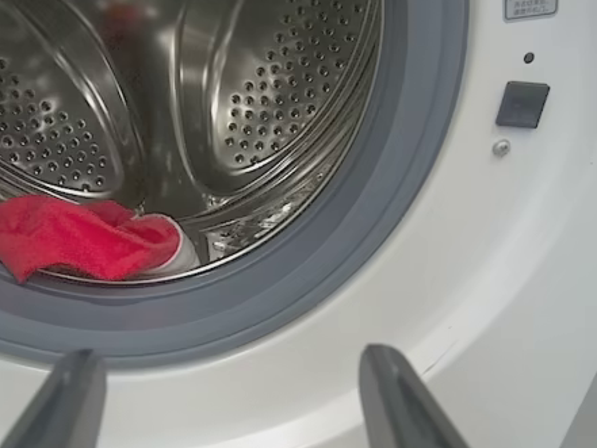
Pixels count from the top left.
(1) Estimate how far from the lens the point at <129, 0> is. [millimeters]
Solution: around 618 mm
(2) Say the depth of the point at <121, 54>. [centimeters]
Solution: around 63.5 cm
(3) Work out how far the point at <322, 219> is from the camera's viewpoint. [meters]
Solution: around 0.369 m
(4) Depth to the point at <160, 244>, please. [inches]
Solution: around 17.3 in
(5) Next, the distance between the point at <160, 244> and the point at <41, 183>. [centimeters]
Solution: around 29.4 cm
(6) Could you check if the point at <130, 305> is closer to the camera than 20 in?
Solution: yes
